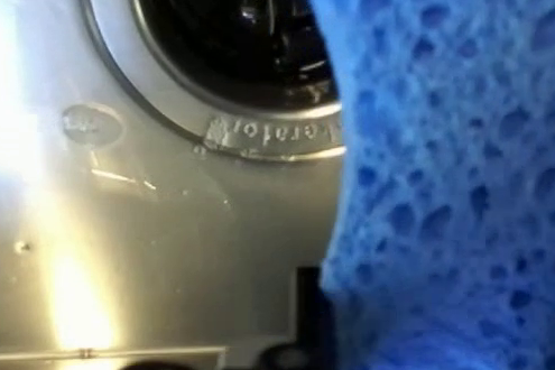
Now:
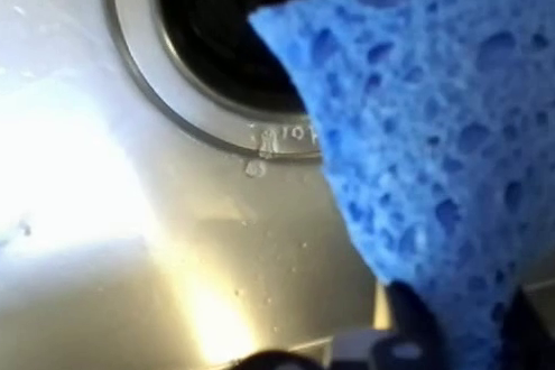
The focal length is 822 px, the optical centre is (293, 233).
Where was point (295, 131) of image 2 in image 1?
[248, 128]
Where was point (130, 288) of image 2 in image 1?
[13, 251]
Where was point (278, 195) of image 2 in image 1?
[207, 188]
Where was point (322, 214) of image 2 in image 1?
[248, 218]
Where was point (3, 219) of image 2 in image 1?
out of view
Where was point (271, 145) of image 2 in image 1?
[220, 135]
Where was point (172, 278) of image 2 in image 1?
[71, 249]
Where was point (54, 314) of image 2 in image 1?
out of view
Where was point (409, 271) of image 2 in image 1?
moved
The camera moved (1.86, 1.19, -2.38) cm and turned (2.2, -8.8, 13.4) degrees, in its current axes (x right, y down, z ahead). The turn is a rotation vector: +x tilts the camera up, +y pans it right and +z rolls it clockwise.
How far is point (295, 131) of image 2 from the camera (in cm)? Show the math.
Same point in image 1: (248, 128)
Lens distortion: small
Without the rotation = (248, 128) rotated by (-2.2, 8.8, -13.4) degrees = (354, 158)
Parallax in x = 354 - 295 = 59 px
Pixels from centre = 354 - 293 = 61 px
Depth = (focal length * move right - pixels from centre * move ahead) / parallax = (822 * 1.86 - 61 * (-2.38)) / 59 = (1528.92 - (-145.18)) / 59 = 1674.1 / 59 = 28.4 cm
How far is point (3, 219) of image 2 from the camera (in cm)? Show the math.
Same point in image 1: out of view, so can't triangulate
Depth ~ 29.3 cm
